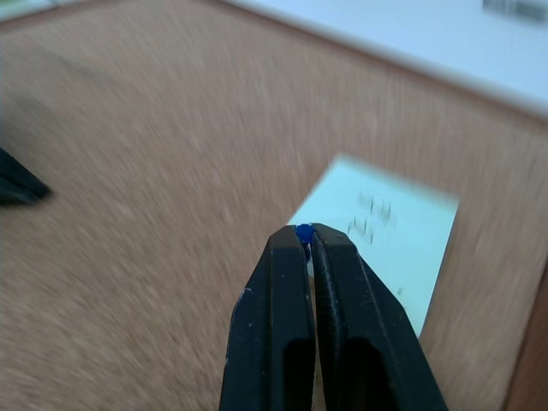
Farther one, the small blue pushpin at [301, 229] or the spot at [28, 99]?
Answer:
The spot at [28, 99].
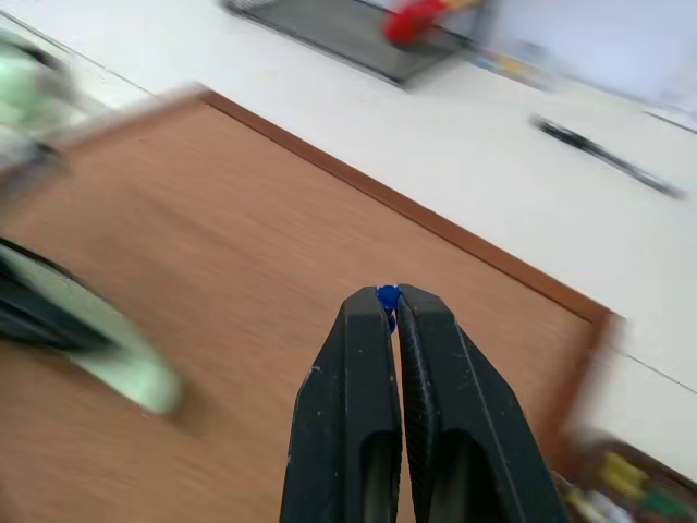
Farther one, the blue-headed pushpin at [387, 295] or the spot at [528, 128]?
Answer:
The spot at [528, 128].
